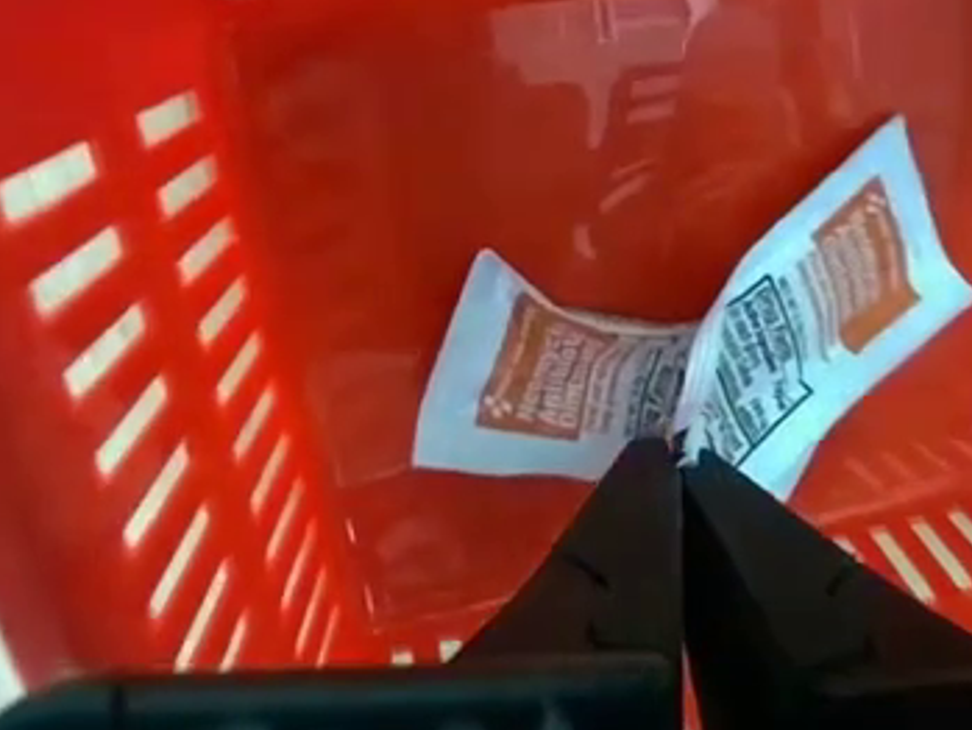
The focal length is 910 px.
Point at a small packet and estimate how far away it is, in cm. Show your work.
Pixel: (561, 383)
Endpoints: (417, 444), (956, 273)
Size in the image = sqrt((956 - 417)**2 + (444 - 273)**2) = 565 px
Physical size ~ 8.3 cm
Depth = focal length * physical size / size in the image = 910 * 8.3 / 565 = 13.4 cm
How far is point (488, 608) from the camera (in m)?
0.14
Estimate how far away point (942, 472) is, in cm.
14.8
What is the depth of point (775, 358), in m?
0.13
